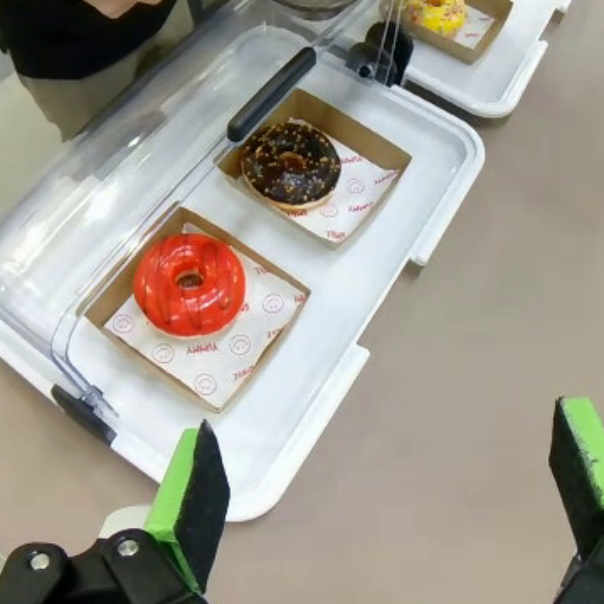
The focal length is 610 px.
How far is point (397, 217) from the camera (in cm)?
57.6
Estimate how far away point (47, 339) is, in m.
0.317
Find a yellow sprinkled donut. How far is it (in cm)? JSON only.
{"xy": [436, 7], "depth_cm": 71.1}
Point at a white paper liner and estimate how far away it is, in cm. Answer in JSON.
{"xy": [211, 365], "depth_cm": 48.4}
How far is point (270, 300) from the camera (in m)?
0.519
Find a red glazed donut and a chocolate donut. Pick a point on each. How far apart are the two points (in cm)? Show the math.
Red glazed donut: at (189, 288), depth ~ 48.3 cm
Chocolate donut: at (290, 162), depth ~ 56.7 cm
Gap in the image plane ~ 13.6 cm
Depth gap = 56.7 - 48.3 = 8.4 cm
Total distance = sqrt(gap in the image plane**2 + depth gap**2) = sqrt(13.6**2 + 8.4**2) = 16.0 cm
